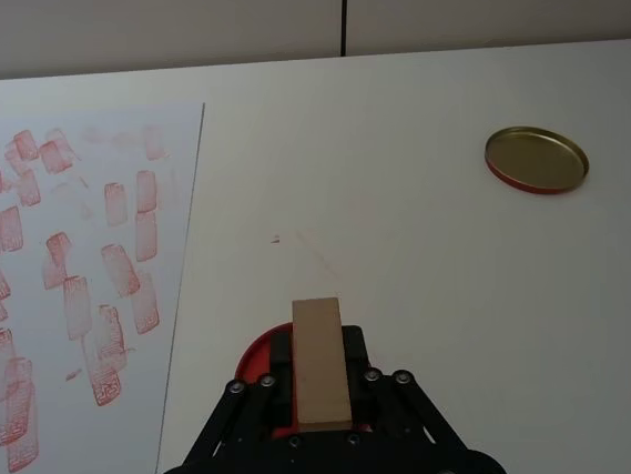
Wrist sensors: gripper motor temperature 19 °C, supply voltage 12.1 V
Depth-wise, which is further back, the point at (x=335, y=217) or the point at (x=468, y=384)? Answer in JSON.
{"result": "point at (x=335, y=217)"}
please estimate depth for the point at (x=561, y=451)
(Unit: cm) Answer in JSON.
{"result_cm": 18.8}
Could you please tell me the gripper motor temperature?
The gripper motor temperature is 19 °C.
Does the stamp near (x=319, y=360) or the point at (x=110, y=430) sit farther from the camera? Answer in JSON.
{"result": "point at (x=110, y=430)"}
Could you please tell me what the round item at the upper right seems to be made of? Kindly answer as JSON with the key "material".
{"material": "metal"}
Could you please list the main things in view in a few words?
Gripper, brown block, red round object, marked paper, shallow round lid, white table
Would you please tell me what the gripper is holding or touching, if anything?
The gripper is holding a light brown rectangular block.
